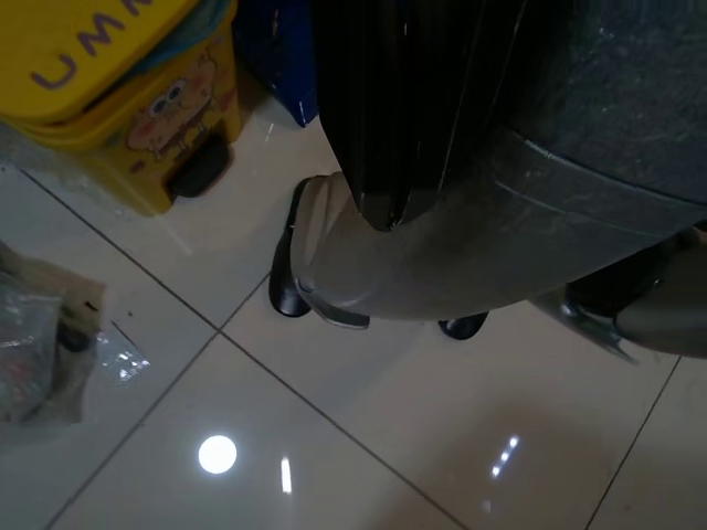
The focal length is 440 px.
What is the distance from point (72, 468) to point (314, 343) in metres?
0.34

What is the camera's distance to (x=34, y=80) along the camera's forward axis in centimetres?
34.0

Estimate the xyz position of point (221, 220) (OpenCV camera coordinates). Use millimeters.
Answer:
(-191, -76, 632)

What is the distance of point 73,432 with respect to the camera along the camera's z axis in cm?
56.0

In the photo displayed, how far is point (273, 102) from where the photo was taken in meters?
0.67

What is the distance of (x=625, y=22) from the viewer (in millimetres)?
99

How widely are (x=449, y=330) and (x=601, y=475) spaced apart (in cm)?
31.7

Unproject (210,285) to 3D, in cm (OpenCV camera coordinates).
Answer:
(-20.1, 1.8, 61.6)

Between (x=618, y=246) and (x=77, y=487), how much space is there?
0.66 meters

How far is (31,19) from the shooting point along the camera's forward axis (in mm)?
344

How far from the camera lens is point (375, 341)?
2.069 ft

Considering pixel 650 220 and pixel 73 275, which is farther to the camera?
pixel 73 275

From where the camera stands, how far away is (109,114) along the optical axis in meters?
0.39

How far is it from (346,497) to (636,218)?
578 mm

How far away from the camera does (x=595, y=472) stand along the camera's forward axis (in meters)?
0.64

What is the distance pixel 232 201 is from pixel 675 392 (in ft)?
2.43

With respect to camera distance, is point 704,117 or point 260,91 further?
point 260,91

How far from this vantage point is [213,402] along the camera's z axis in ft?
1.94

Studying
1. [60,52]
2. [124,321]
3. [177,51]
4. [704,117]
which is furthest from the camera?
[124,321]

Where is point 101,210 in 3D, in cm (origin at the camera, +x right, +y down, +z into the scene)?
(-35.6, -8.8, 61.2)

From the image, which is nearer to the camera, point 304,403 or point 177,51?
point 177,51

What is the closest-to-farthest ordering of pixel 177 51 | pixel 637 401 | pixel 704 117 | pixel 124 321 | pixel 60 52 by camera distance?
pixel 704 117
pixel 60 52
pixel 177 51
pixel 124 321
pixel 637 401

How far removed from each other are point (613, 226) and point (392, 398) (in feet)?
1.76
